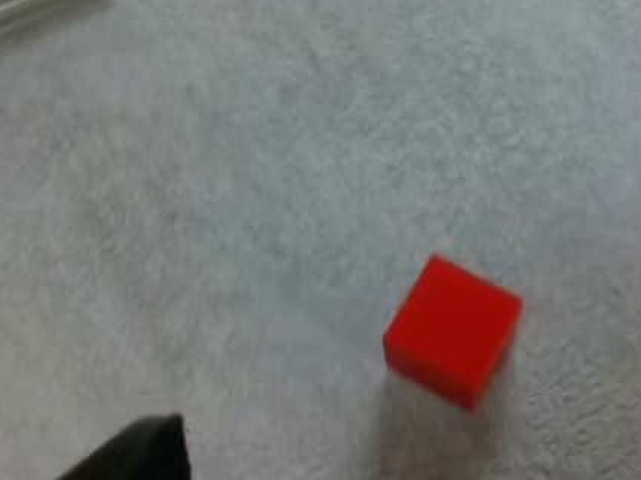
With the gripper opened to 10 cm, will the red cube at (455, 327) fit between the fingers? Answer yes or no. yes
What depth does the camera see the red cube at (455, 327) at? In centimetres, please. 32.2 cm
